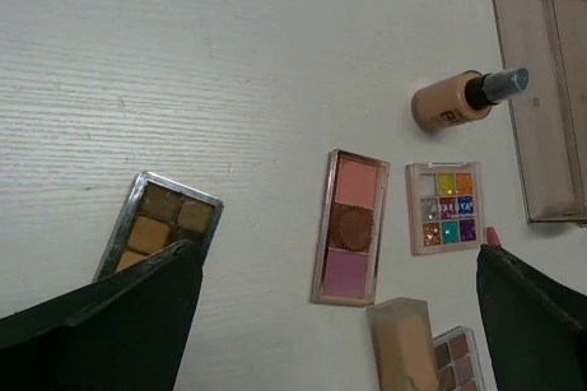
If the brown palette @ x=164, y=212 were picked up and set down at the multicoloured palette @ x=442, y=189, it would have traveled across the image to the right.
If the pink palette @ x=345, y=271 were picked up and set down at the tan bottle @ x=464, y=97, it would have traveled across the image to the right.
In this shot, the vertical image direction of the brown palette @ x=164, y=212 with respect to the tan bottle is down.
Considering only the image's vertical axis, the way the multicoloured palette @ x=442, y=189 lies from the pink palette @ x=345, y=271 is up.
